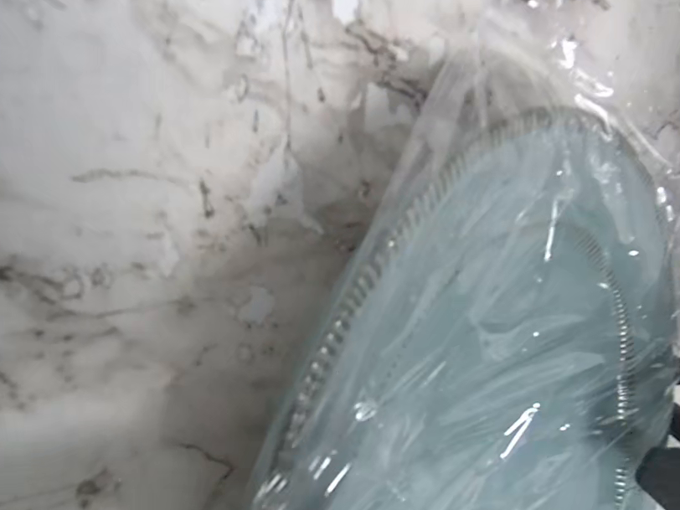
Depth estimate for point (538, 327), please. ~16.8 centimeters
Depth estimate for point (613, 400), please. ~20.2 centimeters
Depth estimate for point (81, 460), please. ~9.1 centimeters
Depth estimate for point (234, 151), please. ~11.0 centimeters
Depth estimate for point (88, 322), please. ~9.2 centimeters
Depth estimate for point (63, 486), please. ~8.9 centimeters
